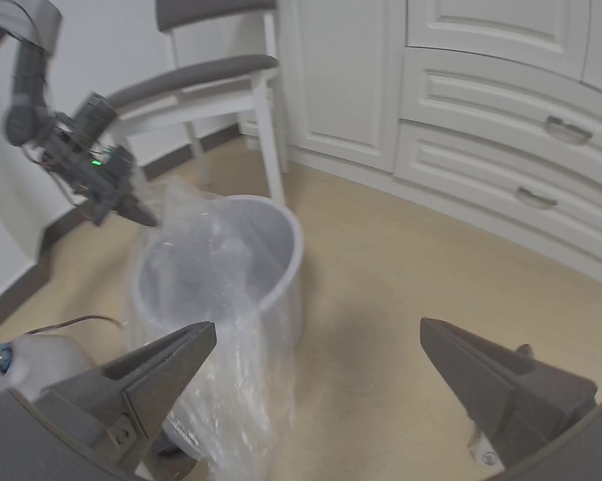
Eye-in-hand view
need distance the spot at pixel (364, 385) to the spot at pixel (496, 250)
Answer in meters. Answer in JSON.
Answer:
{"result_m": 0.487}
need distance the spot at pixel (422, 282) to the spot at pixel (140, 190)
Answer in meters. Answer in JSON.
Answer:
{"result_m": 0.705}
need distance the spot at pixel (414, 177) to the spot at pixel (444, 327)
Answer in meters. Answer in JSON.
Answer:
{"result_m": 0.617}
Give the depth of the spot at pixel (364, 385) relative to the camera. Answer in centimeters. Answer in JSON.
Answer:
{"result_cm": 34.4}
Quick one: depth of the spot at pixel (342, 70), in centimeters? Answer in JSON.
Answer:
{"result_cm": 51.9}
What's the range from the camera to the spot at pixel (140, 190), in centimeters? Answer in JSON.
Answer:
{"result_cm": 48.4}
